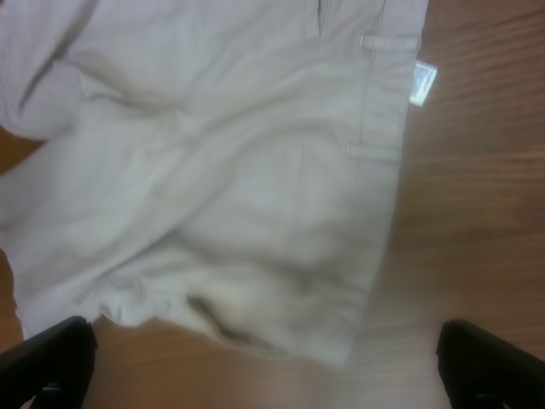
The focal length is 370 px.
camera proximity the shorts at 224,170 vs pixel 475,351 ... pixel 475,351
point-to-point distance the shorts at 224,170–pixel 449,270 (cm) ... 25.5
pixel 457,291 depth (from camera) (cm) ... 36.3
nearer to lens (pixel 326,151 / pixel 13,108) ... pixel 326,151
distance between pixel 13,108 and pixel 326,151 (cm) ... 42.6
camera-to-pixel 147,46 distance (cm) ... 42.5
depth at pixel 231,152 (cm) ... 41.1
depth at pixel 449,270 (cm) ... 36.3
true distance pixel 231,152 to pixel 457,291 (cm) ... 27.2
